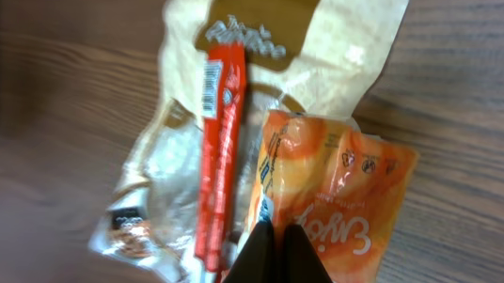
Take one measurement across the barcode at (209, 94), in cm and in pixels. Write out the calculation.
True size ≈ 3.3 cm
Edge pixels: (207, 117), (214, 60)
Size in the image = √((214 − 207)² + (117 − 60)²) = 57 px
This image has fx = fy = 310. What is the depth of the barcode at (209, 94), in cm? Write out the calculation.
Depth = focal length × true size / size in the image = 310 × 3.3 / 57 = 17.9 cm
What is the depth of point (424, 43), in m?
0.157
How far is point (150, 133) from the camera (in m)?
0.224
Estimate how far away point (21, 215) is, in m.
0.346
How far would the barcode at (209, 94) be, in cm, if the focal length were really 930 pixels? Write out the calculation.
Depth = focal length × true size / size in the image = 930 × 3.3 / 57 = 53.8 cm
